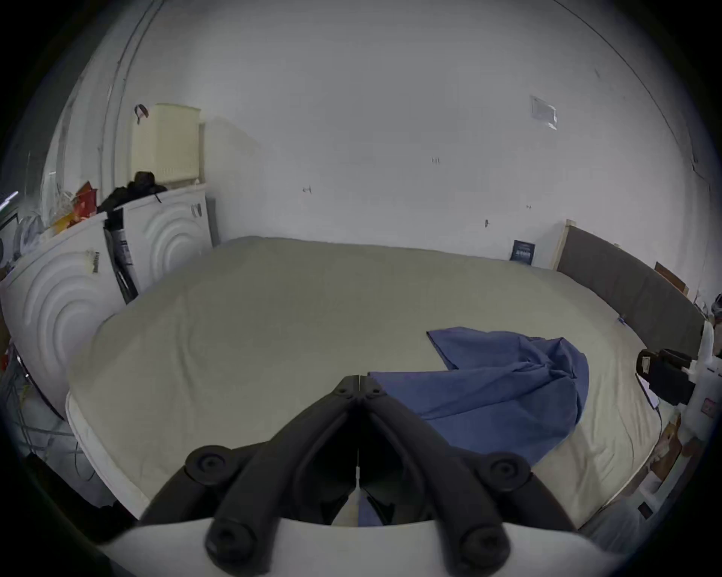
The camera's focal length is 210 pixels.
Tell me how far into the scene pixel (521, 376) sits, measured from the camera.
About 28.4 cm from the camera.
Given pixel (332, 219) and pixel (225, 331), return the one closer to the camera.
That would be pixel (225, 331).
distance from camera to pixel (244, 316)?
Roughly 46.6 cm from the viewpoint.
